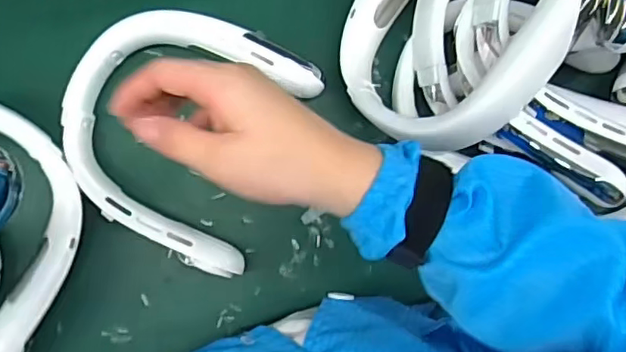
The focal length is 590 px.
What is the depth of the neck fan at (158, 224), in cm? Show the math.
Opposite edges: (227, 21), (135, 233)
Actual size ~ 20.7 cm
Apparent size = sqrt((227 - 135)**2 + (233 - 21)**2) = 231 px
Distance from the camera = focal length * actual size / apparent size = 590 * 20.7 / 231 = 52.9 cm
